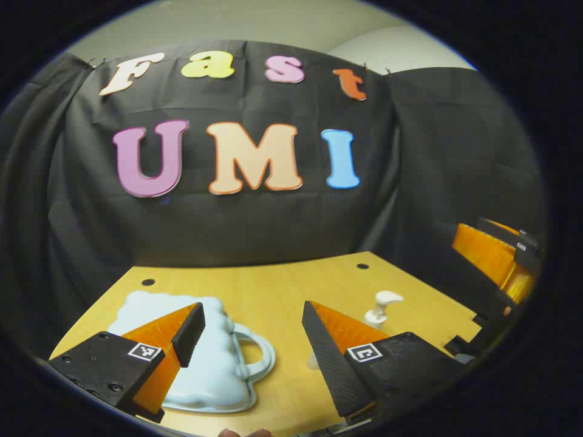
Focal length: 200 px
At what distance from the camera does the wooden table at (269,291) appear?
51.5cm
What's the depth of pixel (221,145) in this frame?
53.0cm
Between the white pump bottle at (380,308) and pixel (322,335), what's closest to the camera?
Pixel (322,335)
